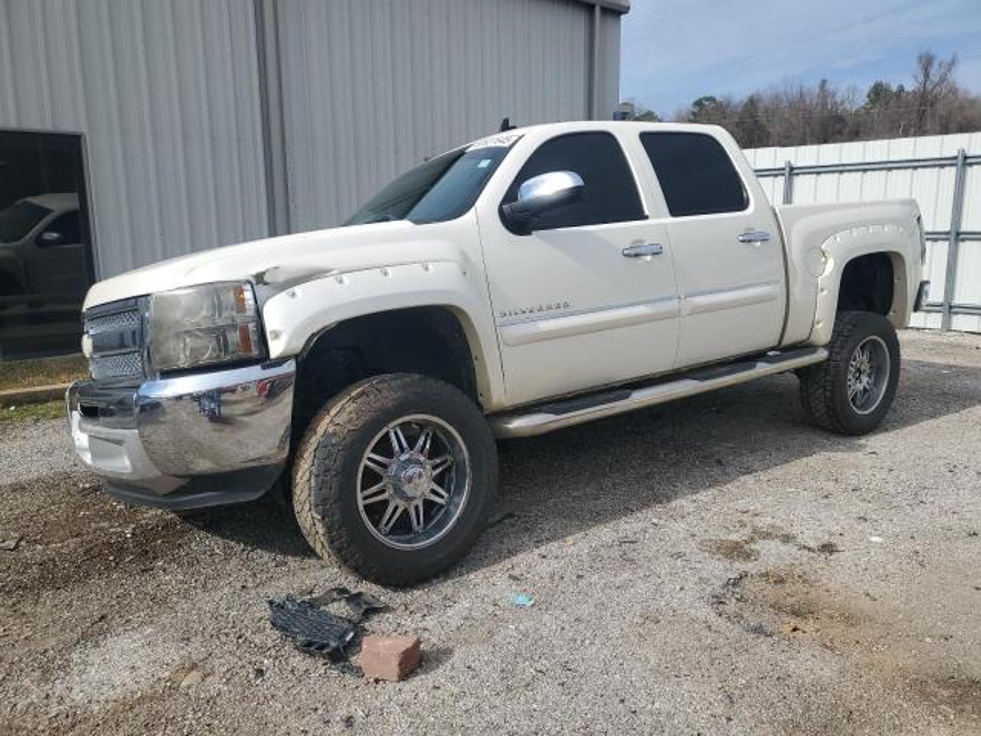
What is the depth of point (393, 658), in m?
2.696
